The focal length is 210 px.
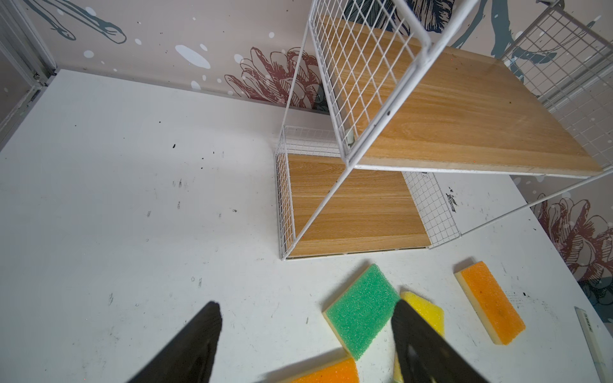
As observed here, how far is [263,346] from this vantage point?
0.932 feet

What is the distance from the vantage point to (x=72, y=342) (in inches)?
9.36

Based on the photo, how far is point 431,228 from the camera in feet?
1.518

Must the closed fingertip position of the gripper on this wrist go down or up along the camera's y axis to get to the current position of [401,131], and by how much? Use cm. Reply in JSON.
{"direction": "up", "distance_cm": 9.2}

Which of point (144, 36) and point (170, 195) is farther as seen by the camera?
point (144, 36)

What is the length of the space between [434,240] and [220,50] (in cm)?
57.6

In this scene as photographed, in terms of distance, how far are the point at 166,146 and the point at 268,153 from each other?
18.1 cm

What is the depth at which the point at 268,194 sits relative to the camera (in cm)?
39.4

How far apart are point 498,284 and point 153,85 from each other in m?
0.806

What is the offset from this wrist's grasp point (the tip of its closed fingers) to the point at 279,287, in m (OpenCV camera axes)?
(-0.037, 0.090, 0.230)

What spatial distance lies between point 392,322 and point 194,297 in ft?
0.917

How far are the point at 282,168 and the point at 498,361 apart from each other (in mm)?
484

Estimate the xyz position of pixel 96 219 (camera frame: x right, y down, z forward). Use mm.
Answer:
(-291, 43, 301)

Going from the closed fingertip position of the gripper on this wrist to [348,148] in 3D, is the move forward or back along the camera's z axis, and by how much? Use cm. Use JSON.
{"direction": "forward", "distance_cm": 6.2}

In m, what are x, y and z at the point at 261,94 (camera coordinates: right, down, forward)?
(-0.108, -0.210, 0.529)

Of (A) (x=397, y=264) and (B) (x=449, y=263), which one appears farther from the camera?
(B) (x=449, y=263)

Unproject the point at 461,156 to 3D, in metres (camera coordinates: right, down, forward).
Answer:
(0.129, -0.023, 0.178)

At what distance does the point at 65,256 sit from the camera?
0.272m

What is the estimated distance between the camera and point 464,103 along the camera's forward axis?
223mm

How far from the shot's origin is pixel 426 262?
41.9 cm

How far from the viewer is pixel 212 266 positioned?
0.312 meters

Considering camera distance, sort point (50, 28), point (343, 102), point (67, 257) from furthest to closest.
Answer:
point (50, 28) > point (67, 257) > point (343, 102)

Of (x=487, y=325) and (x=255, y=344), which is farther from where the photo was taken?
(x=487, y=325)

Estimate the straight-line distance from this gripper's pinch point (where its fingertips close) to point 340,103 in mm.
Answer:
144

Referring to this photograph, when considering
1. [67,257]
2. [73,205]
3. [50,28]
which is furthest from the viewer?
[50,28]

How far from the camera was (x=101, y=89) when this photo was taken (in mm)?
403

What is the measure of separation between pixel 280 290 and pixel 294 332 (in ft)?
0.179
